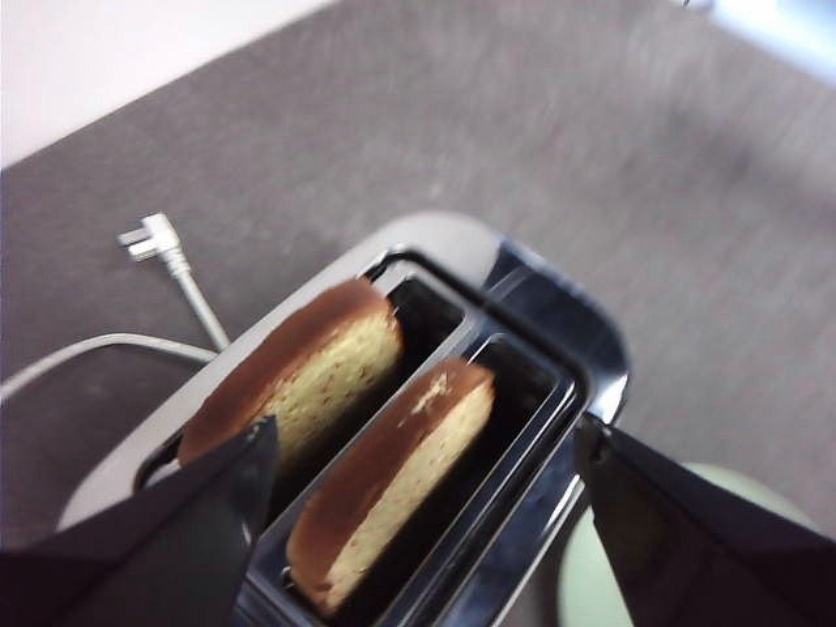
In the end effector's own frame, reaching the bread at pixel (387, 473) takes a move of 0.5 inches to the left, 1.9 inches down and 2.1 inches forward.
